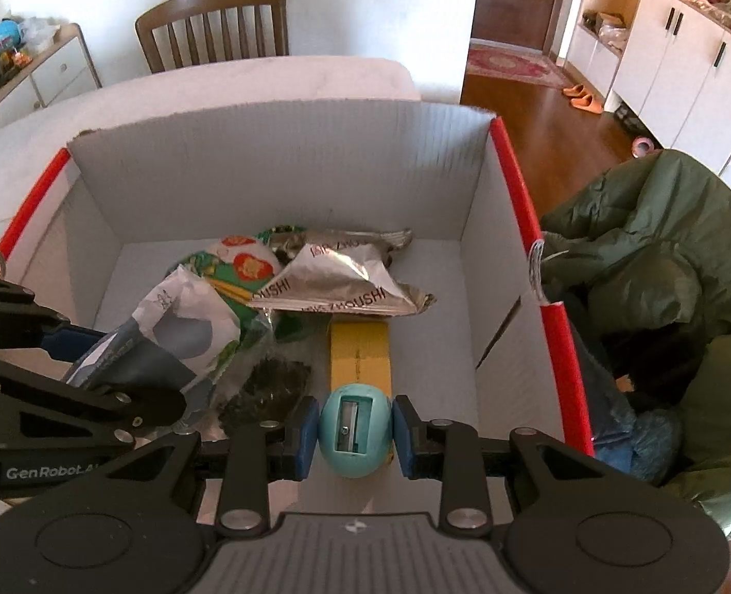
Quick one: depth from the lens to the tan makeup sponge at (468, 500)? tan makeup sponge not found
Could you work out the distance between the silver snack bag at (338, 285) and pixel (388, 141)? 8.5 centimetres
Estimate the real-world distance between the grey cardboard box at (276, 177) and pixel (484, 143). 12.4 centimetres
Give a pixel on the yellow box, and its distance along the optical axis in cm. (361, 352), 19.0 centimetres
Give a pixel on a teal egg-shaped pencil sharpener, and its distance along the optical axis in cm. (354, 432), 11.8 centimetres
